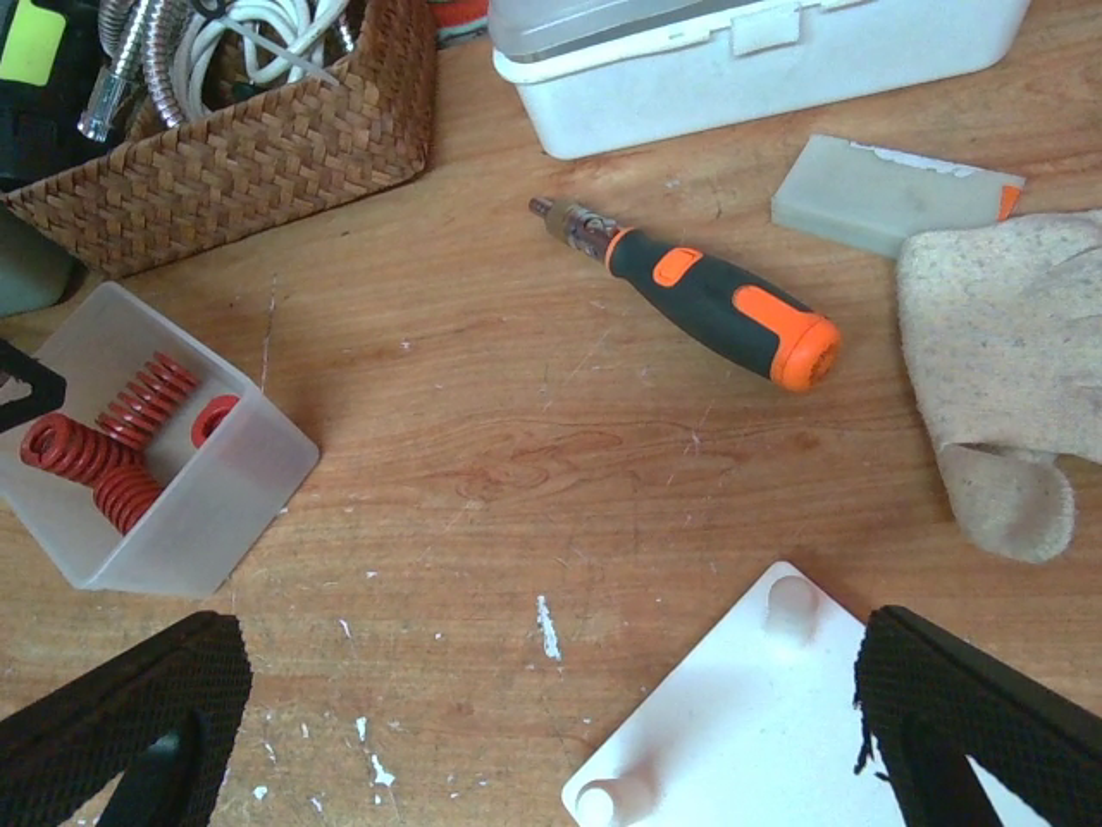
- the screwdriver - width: 1.2 in
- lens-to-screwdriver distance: 11.3 in
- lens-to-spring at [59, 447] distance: 13.1 in
